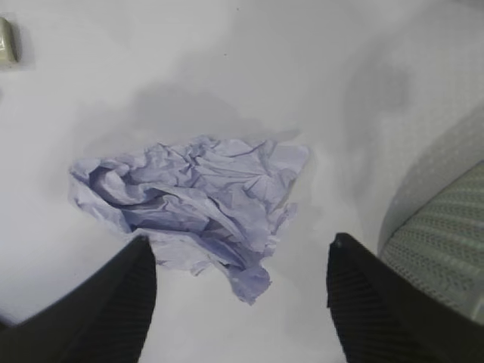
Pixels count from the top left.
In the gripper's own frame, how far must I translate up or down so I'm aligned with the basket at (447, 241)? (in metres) Down 0.036 metres.
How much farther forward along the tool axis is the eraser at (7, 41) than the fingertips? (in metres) 0.102 metres.
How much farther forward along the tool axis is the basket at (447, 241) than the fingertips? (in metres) 0.050 metres.
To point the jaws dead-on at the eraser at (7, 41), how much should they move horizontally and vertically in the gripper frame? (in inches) Left 4.6 inches, up 2.1 inches.
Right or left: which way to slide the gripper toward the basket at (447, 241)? Right.
